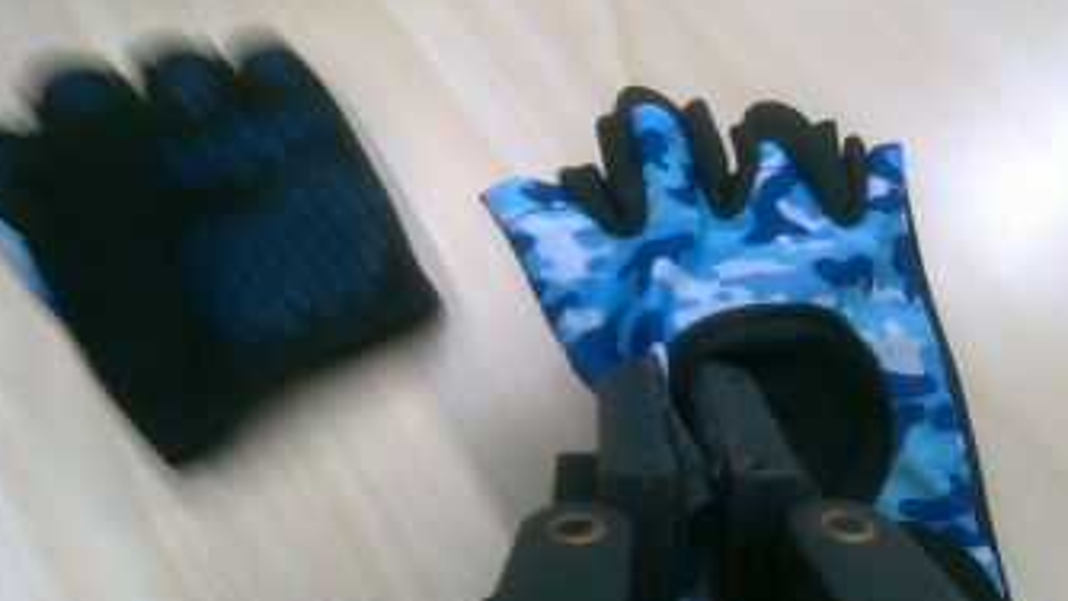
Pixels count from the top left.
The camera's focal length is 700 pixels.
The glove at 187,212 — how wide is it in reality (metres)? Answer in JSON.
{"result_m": 0.085}

